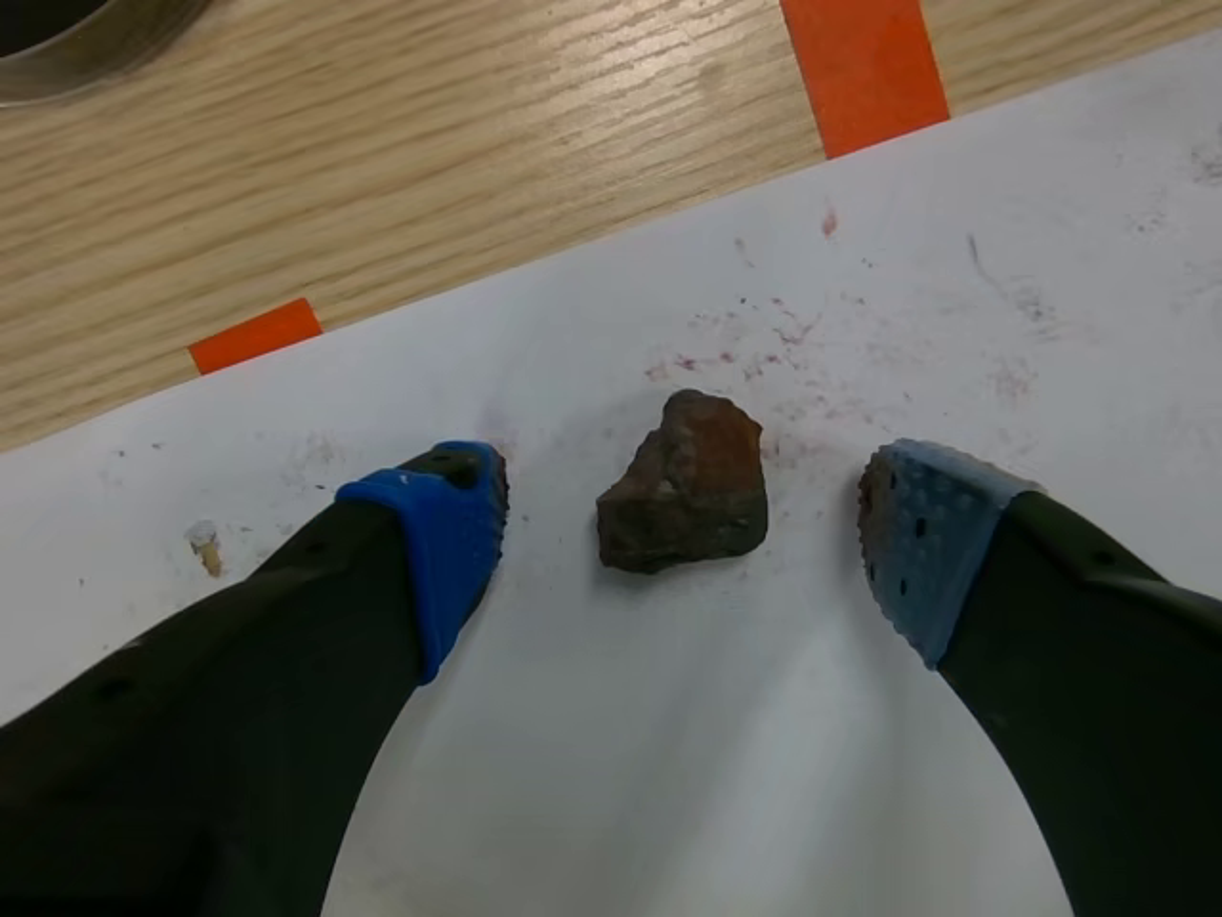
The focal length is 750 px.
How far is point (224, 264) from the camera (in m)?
0.117
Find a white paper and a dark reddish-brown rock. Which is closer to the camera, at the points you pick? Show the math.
White paper: at (802, 767), depth ~ 12.9 cm
Dark reddish-brown rock: at (682, 505), depth ~ 10.6 cm
Comparison: 10.6 < 12.9
Answer: dark reddish-brown rock
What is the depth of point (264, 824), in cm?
7.7
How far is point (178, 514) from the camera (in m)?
0.120
